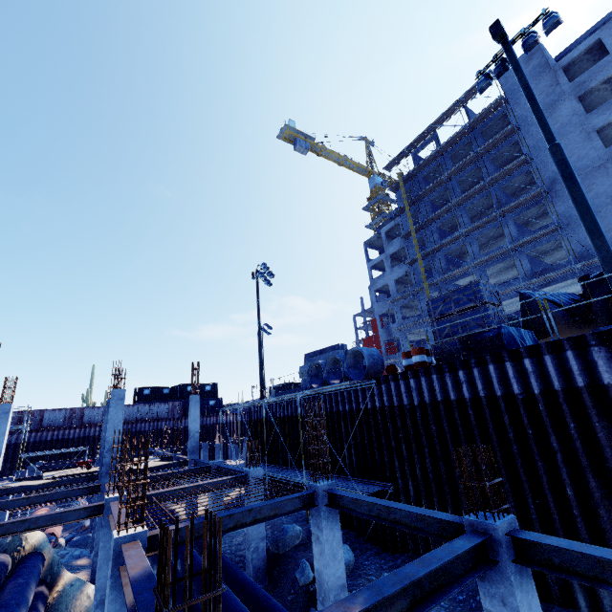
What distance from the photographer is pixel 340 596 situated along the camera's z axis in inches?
319

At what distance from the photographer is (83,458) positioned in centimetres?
3272

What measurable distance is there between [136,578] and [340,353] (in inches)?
716

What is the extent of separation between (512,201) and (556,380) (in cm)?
3085

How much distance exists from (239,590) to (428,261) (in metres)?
37.8

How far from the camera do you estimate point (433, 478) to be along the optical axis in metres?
10.6

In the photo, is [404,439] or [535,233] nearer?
[404,439]

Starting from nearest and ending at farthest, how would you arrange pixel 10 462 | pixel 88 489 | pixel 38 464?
pixel 88 489 < pixel 38 464 < pixel 10 462

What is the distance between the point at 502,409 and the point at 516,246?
1077 inches

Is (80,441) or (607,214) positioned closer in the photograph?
(607,214)

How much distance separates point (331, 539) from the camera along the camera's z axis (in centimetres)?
845

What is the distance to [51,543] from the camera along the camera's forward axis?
68.8ft

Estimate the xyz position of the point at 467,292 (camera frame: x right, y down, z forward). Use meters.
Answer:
(5.90, -0.51, 11.21)

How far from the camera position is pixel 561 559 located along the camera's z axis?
442 centimetres

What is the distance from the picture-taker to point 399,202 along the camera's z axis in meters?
44.8

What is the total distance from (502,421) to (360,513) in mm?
4989

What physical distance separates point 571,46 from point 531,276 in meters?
29.6

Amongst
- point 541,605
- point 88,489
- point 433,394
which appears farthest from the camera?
point 88,489

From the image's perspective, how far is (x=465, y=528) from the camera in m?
5.32

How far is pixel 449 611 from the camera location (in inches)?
323

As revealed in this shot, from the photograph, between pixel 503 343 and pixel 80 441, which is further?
pixel 80 441

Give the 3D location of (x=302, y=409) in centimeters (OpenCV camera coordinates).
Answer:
(-19, 600, 1770)

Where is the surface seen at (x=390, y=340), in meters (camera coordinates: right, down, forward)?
(12.70, 5.24, 45.94)
